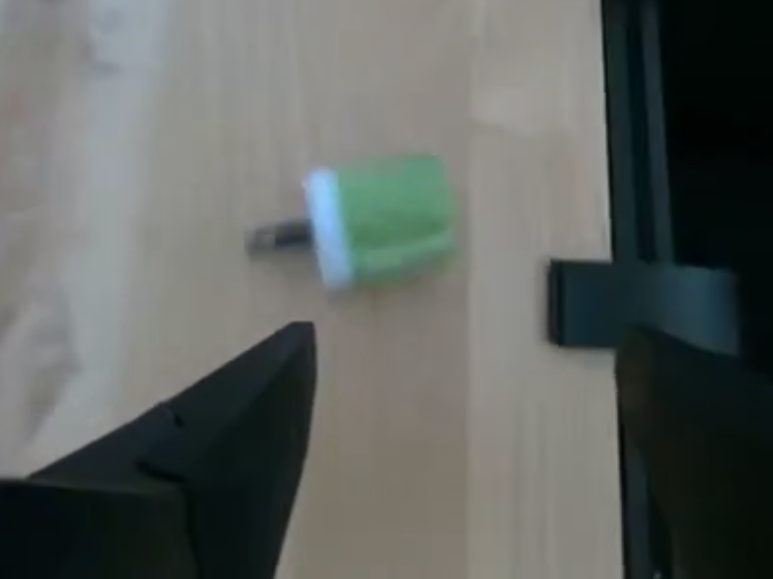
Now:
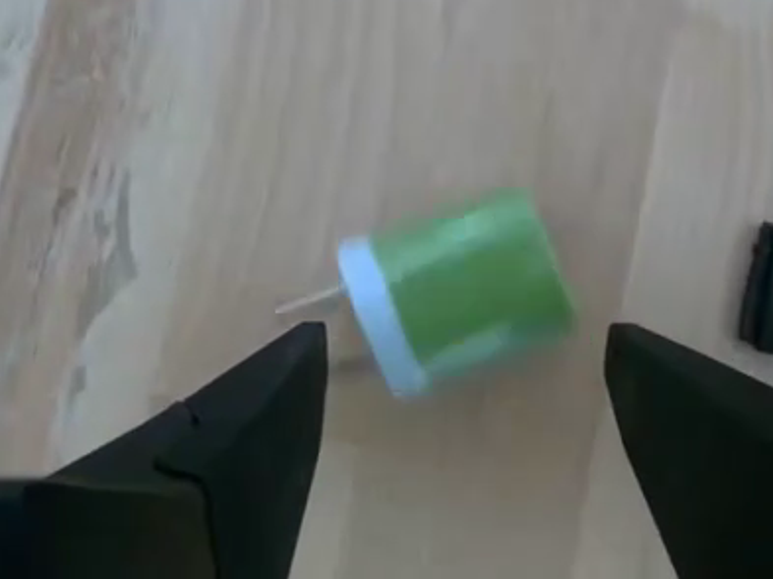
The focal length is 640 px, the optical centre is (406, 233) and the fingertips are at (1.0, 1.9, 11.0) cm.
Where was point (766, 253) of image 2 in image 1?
[556, 279]
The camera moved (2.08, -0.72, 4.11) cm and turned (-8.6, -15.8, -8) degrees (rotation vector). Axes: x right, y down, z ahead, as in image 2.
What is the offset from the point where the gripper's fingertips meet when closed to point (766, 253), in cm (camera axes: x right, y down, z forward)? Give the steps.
Match in image 1: (556, 279)
Lens distortion: small
Corrected for the turn = (556, 279) rotated by (8.6, 15.8, 8) degrees = (758, 218)
Parallax in y = 218 - 253 = -35 px
Pixels from centre = 218 - 233 = -15 px
Depth = (focal length * move down - pixels from centre * move ahead) / parallax = (640 * (-0.72) - (-15) * 4.11) / (-35) = (-460.8 - (-61.65)) / (-35) = -399.15 / (-35) = 11.4 cm
Right of the camera = (x - centre x) * depth / focal length = (766 - 406) * 11.4 / 640 = 6.4 cm
Down from the camera = (y - centre y) * depth / focal length = (253 - 233) * 11.4 / 640 = 0.4 cm
Offset = (right, down, depth) - fingertips = (6.4, 0.4, 11.4) - (1.0, 1.9, 11.0) = (5.4, -1.5, 0.4) cm
If I closed now, would that point be between the fingertips? no
